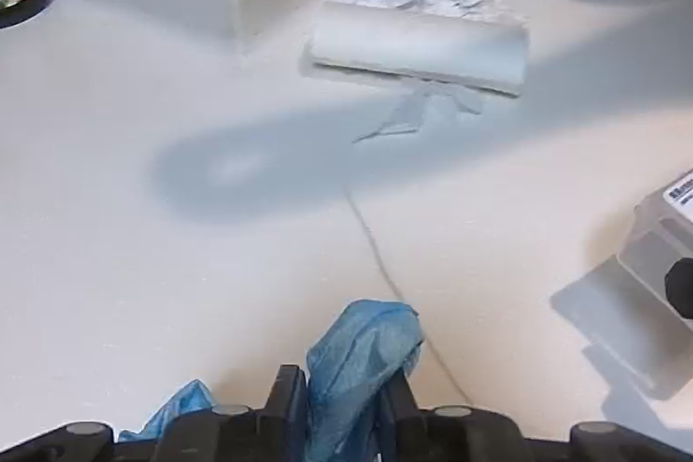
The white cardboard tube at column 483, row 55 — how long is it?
Around 11.0 centimeters.
